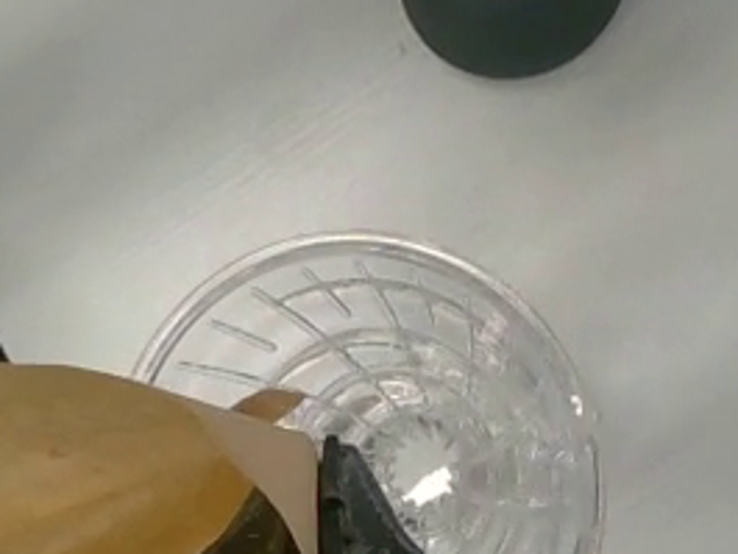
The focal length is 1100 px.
Between the spot at column 304, row 212 and the spot at column 135, row 494, which is further from where the shot was taken?
=> Between the spot at column 135, row 494 and the spot at column 304, row 212, the more distant from the lens is the spot at column 304, row 212.
I'd like the distance from the camera to the spot at column 625, row 279.
=> From where the picture was taken, the spot at column 625, row 279 is about 418mm away.
What is the depth value of the spot at column 62, row 251?
=> In this image, the depth of the spot at column 62, row 251 is roughly 481mm.
